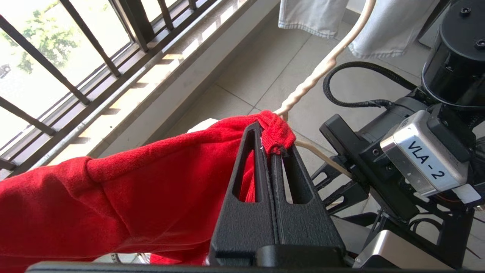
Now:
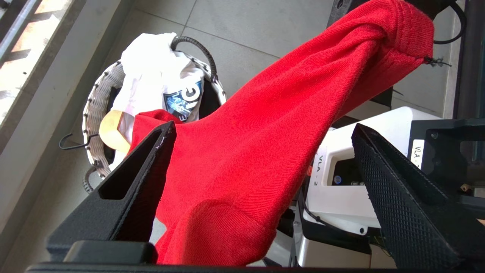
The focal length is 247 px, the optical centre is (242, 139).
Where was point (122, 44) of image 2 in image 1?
[195, 111]
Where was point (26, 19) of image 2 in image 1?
[129, 86]
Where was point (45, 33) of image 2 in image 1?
[139, 98]
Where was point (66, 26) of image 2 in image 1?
[155, 95]
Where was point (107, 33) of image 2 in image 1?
[186, 101]
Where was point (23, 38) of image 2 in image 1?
[121, 99]
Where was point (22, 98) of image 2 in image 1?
[101, 146]
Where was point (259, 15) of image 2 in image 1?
[326, 111]
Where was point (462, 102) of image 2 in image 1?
out of view
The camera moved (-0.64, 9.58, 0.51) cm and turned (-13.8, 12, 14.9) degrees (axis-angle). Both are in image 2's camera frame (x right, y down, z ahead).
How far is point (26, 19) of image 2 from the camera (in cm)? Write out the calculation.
Same point in image 1: (129, 86)
Lens distortion: small
With the camera's turn undone = (129, 86) rotated by (13.8, -12, -14.9) degrees = (25, 54)
Disparity in y = 54 − 19 = 35 px
Pixels from centre = 54 − 139 = -85 px
Depth = (focal length × move down − pixels from centre × move ahead) / disparity = (247 × 9.58 − (-85) × 0.51) / 35 = (2366.26 − (-43.35)) / 35 = 2409.61 / 35 = 68.8 cm
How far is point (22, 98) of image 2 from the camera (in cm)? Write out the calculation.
Same point in image 1: (101, 146)
Lens distortion: small
With the camera's turn undone = (101, 146) rotated by (13.8, -12, -14.9) degrees = (21, 133)
Disparity in y = 133 − 98 = 35 px
Pixels from centre = 133 − 139 = -6 px
Depth = (focal length × move down − pixels from centre × move ahead) / disparity = (247 × 9.58 − (-6) × 0.51) / 35 = (2366.26 − (-3.06)) / 35 = 2369.32 / 35 = 67.7 cm
